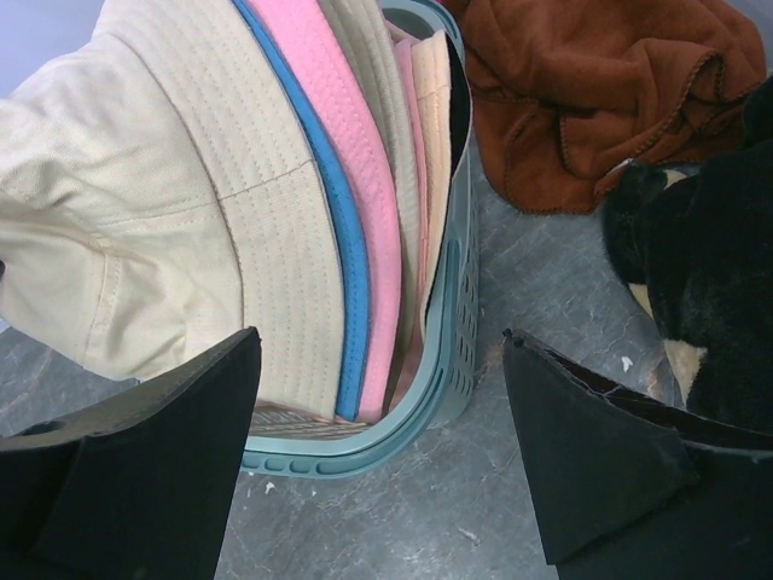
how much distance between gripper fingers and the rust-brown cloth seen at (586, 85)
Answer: 12.5 in.
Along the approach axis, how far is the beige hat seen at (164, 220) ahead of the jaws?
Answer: 2.9 in.
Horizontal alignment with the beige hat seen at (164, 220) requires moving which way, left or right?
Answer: Left.
